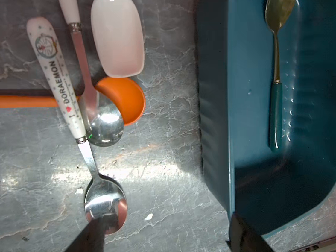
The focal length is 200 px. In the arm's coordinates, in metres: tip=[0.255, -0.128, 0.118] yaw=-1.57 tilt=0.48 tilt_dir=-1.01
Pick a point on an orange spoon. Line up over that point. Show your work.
Orange spoon: pixel (128, 99)
Where the gripper would land: (123, 147)
Error right in the image ≈ 0.004 m
Error up in the image ≈ 0.044 m
Image right, in the arm's axes = (cos(yaw), sin(yaw)) = (cos(-1.57), sin(-1.57)) = (0.001, -1.000)
Image up, in the arm's axes = (-sin(yaw), cos(yaw)) = (1.000, 0.001)
Move = error right × image right + error up × image up = 0.004 × (0.001, -1.000) + 0.044 × (1.000, 0.001) = (0.044, -0.004) m
New position = tip + move = (0.255, -0.128) + (0.044, -0.004) = (0.299, -0.132) m
Length of the move = √(0.044² + (-0.004)²) = 0.044 m
Lined up before the move (within 0.02 m)? 0.044 ≥ 0.02, so no
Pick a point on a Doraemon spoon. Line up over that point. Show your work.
Doraemon spoon: pixel (61, 84)
Where the gripper would land: (123, 147)
Error right in the image ≈ -0.043 m
Error up in the image ≈ 0.059 m
Image right, in the arm's axes = (cos(yaw), sin(yaw)) = (cos(-1.57), sin(-1.57)) = (0.001, -1.000)
Image up, in the arm's axes = (-sin(yaw), cos(yaw)) = (1.000, 0.001)
Move = error right × image right + error up × image up = -0.043 × (0.001, -1.000) + 0.059 × (1.000, 0.001) = (0.059, 0.043) m
New position = tip + move = (0.255, -0.128) + (0.059, 0.043) = (0.314, -0.085) m
Length of the move = √(0.059² + 0.043²) = 0.073 m
Lined up before the move (within 0.02 m)? 0.073 ≥ 0.02, so no
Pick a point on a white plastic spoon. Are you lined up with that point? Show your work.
White plastic spoon: pixel (115, 35)
Where the gripper would land: (123, 147)
Error right in the image ≈ -0.004 m
Error up in the image ≈ 0.092 m
Image right, in the arm's axes = (cos(yaw), sin(yaw)) = (cos(-1.57), sin(-1.57)) = (0.001, -1.000)
Image up, in the arm's axes = (-sin(yaw), cos(yaw)) = (1.000, 0.001)
Move = error right × image right + error up × image up = -0.004 × (0.001, -1.000) + 0.092 × (1.000, 0.001) = (0.092, 0.004) m
New position = tip + move = (0.255, -0.128) + (0.092, 0.004) = (0.347, -0.124) m
Length of the move = √(0.092² + 0.004²) = 0.092 m
Lined up (within 0.02 m)? 0.092 ≥ 0.02, so no
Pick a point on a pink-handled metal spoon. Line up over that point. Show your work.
Pink-handled metal spoon: pixel (82, 59)
Where the gripper would land: (123, 147)
Error right in the image ≈ -0.029 m
Error up in the image ≈ 0.074 m
Image right, in the arm's axes = (cos(yaw), sin(yaw)) = (cos(-1.57), sin(-1.57)) = (0.001, -1.000)
Image up, in the arm's axes = (-sin(yaw), cos(yaw)) = (1.000, 0.001)
Move = error right × image right + error up × image up = -0.029 × (0.001, -1.000) + 0.074 × (1.000, 0.001) = (0.074, 0.029) m
New position = tip + move = (0.255, -0.128) + (0.074, 0.029) = (0.329, -0.099) m
Length of the move = √(0.074² + 0.029²) = 0.079 m
Lined up before the move (within 0.02 m)? 0.079 ≥ 0.02, so no
